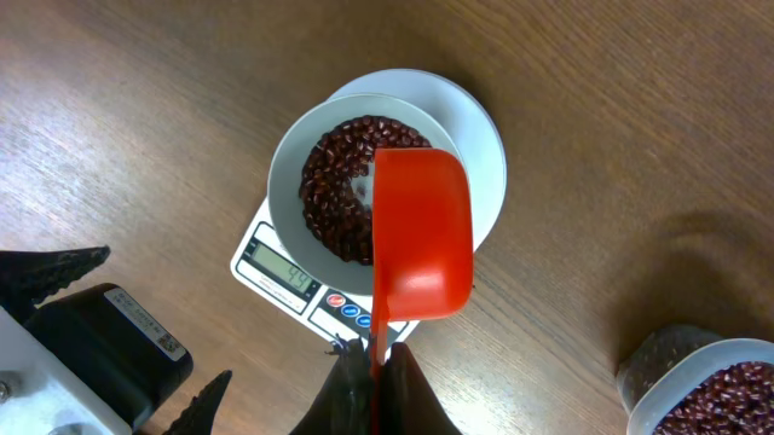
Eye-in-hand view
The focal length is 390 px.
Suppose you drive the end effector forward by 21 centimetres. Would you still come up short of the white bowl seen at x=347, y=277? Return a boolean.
false
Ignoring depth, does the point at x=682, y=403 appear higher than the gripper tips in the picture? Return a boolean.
false
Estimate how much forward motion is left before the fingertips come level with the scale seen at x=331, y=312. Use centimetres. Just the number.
18.8
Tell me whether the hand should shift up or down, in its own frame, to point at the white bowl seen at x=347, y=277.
down
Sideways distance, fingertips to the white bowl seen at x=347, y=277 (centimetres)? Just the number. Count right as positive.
-2.4
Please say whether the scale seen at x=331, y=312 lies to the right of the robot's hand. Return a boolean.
false
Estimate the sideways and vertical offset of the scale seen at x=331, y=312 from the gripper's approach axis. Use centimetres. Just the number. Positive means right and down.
[-4.3, 13.3]
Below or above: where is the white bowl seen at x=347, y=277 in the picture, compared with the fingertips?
above
